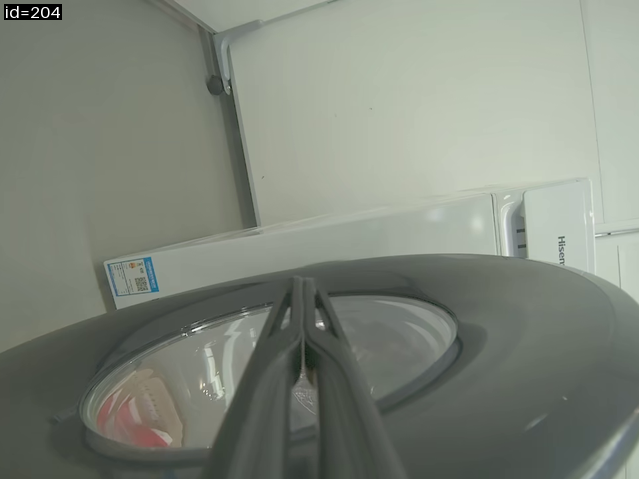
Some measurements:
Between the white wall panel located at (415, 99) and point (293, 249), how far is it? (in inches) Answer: Roughly 22.0 inches in a straight line.
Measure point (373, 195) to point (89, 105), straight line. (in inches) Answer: Around 26.0 inches, point to point.
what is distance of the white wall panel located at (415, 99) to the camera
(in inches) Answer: It's 31.7 inches away.
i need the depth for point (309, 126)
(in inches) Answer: Roughly 34.8 inches.
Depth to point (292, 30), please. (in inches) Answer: Estimated at 34.3 inches.
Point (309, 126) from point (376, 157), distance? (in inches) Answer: Roughly 8.0 inches in a straight line.
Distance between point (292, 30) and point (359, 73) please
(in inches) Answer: Around 9.1 inches.
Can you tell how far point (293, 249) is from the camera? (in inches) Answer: That's 19.0 inches.
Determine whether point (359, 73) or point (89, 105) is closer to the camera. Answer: The closer one is point (89, 105).
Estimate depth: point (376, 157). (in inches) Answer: Looks like 33.3 inches.
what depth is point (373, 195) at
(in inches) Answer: It's 33.8 inches away.
